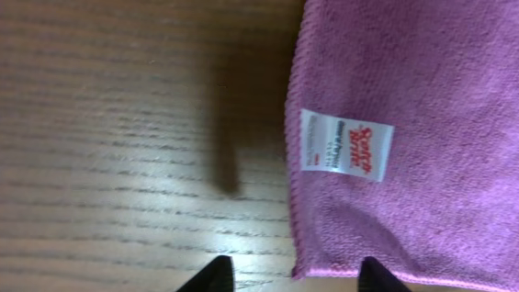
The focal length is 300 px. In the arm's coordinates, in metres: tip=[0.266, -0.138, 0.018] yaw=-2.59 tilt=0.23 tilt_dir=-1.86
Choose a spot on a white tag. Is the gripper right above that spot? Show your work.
White tag: at (344, 143)
Spot straight below the gripper: (278, 223)
Offset right in the picture: about 0.023 m
Offset up in the picture: about 0.036 m
Picture right, in the arm's axes = (cos(yaw), sin(yaw)) = (cos(-2.59), sin(-2.59)) = (-0.852, -0.524)
Picture up, in the arm's axes = (-sin(yaw), cos(yaw)) = (0.524, -0.852)
Move = offset right * picture right + offset up * picture up = 0.023 * (-0.852, -0.524) + 0.036 * (0.524, -0.852) = (-0.001, -0.043) m
Goal = tip + move = (0.266, -0.138) + (-0.001, -0.043) = (0.265, -0.181) m
Length of the move = sqrt((-0.001)^2 + (-0.043)^2) = 0.043 m
Lined up (within 0.02 m)? 0.043 >= 0.02, so no
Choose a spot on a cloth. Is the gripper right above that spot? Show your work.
Cloth: at (459, 70)
Spot straight below the gripper: (278, 223)
Offset right in the picture: about 0.063 m
Offset up in the picture: about 0.062 m
Picture right, in the arm's axes = (cos(yaw), sin(yaw)) = (cos(-2.59), sin(-2.59)) = (-0.852, -0.524)
Picture up, in the arm's axes = (-sin(yaw), cos(yaw)) = (0.524, -0.852)
Move = offset right * picture right + offset up * picture up = 0.063 * (-0.852, -0.524) + 0.062 * (0.524, -0.852) = (-0.021, -0.086) m
Goal = tip + move = (0.266, -0.138) + (-0.021, -0.086) = (0.245, -0.224) m
Length of the move = sqrt((-0.021)^2 + (-0.086)^2) = 0.089 m
Lined up (within 0.02 m)? 0.089 >= 0.02, so no
